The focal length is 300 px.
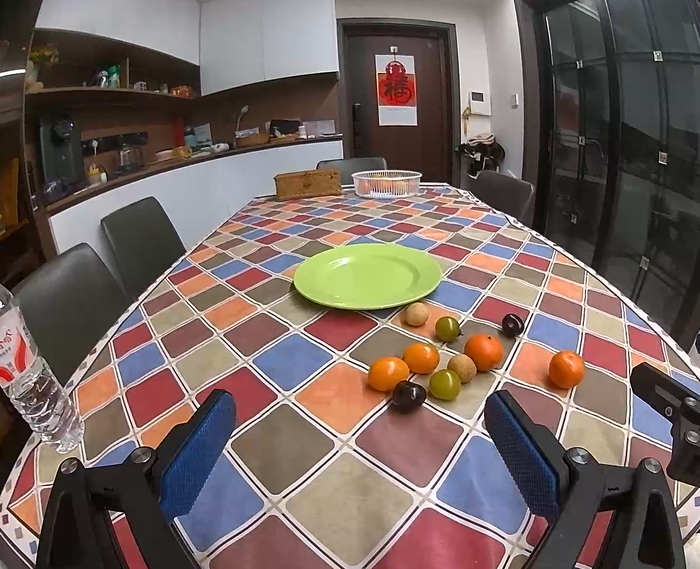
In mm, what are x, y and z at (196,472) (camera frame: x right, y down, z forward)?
(-47, 55, 69)

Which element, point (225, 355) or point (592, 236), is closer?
point (225, 355)

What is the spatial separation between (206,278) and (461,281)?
44.6cm

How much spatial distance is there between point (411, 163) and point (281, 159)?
3.721ft

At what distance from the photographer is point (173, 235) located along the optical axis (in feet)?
3.775

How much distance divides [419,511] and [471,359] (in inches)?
5.98

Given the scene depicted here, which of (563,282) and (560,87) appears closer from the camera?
(563,282)

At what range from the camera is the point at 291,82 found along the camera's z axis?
1840mm

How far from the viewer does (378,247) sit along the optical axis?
537mm

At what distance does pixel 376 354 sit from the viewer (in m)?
0.310

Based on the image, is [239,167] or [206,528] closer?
[206,528]

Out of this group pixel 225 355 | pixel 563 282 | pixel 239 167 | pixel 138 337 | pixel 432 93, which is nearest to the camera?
pixel 225 355

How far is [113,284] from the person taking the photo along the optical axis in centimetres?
71.4

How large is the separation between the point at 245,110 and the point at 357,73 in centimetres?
96.3

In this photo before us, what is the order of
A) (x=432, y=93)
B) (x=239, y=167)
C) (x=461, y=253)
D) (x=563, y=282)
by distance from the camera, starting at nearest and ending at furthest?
1. (x=563, y=282)
2. (x=461, y=253)
3. (x=239, y=167)
4. (x=432, y=93)

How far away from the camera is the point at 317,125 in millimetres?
2090

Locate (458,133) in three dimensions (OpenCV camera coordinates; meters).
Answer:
(0.879, -1.262, 2.168)

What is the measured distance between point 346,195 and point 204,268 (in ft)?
2.241

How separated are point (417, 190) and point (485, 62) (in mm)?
1941

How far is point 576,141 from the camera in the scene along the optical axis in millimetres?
1280

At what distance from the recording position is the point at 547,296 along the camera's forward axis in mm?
387

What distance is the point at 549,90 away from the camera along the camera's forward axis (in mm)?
1366

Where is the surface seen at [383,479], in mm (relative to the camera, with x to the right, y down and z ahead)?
(23, 139, 184)
